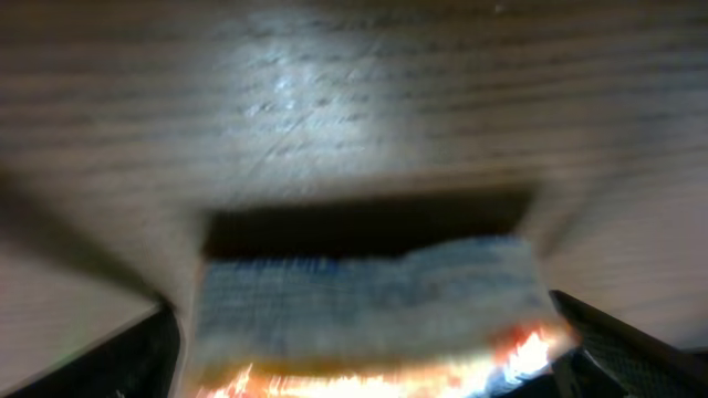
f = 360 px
Of the point at <449, 97> and the point at <531, 229>, the camera is closer to the point at <449, 97>.
By my estimate, the point at <358, 301> is 71 mm from the camera.
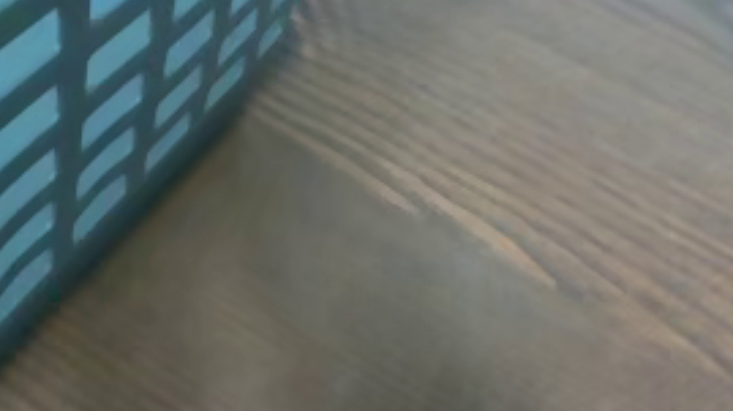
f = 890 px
Of the point at <666, 292> and the point at <189, 50>, the camera is closer to the point at <189, 50>.
By my estimate, the point at <140, 151> is 274 mm from the camera.
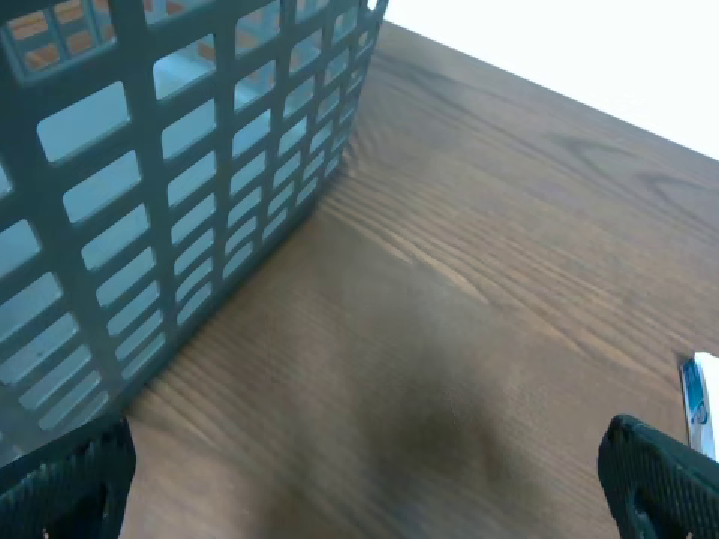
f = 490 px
Of the point at <280, 312> and the point at <694, 464>, the camera is closer to the point at <694, 464>.
By my estimate, the point at <264, 66> is 193 mm from the camera.
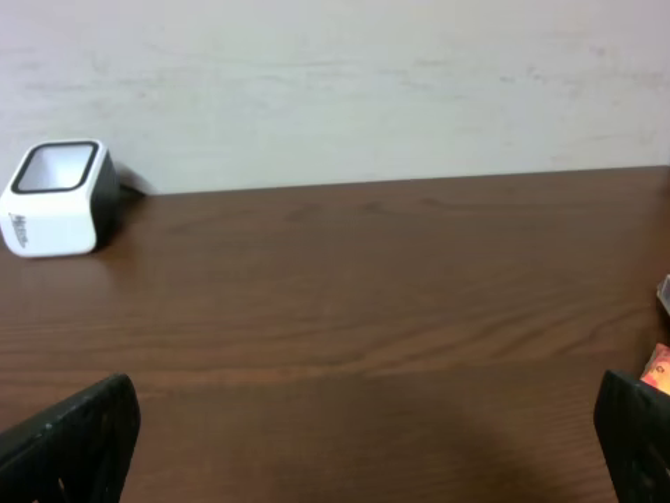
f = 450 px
Of the point at <514, 319> and the point at <189, 464>, the camera is closer to the point at <189, 464>.
By my estimate, the point at <472, 246> is 468 mm from the camera.
